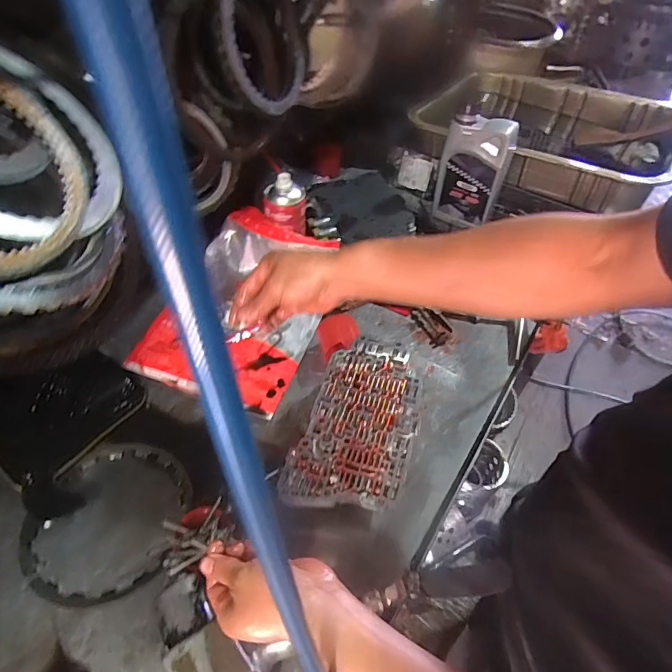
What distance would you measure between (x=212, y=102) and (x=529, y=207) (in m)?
0.59

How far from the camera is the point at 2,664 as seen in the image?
45.7cm

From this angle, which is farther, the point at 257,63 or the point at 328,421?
the point at 257,63

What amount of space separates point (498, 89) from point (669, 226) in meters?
0.83

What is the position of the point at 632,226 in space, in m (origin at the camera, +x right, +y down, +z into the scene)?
(0.230, -0.085, 0.343)

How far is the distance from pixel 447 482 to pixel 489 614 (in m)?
0.15

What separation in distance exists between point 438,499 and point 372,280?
28.6 centimetres

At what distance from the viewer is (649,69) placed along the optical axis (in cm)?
113.7

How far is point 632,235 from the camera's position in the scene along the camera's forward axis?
13.45 inches

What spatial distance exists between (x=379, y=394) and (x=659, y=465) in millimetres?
342

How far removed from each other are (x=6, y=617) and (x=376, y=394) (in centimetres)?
48.4

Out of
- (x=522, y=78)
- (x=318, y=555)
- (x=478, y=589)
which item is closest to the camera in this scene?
(x=478, y=589)

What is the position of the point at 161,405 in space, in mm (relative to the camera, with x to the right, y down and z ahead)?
(-263, 104, 665)

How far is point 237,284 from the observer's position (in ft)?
2.56

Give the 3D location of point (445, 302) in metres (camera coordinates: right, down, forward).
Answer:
(0.110, -0.034, 0.444)

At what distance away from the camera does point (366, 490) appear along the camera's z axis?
50.3cm

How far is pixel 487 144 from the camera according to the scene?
71.9 cm

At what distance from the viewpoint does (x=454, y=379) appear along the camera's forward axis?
0.66 m

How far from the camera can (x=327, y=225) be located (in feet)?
2.68

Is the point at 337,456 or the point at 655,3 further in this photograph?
the point at 655,3

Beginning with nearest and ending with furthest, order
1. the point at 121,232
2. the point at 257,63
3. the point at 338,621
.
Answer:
1. the point at 338,621
2. the point at 121,232
3. the point at 257,63

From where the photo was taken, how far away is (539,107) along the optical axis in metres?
0.98

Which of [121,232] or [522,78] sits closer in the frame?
[121,232]
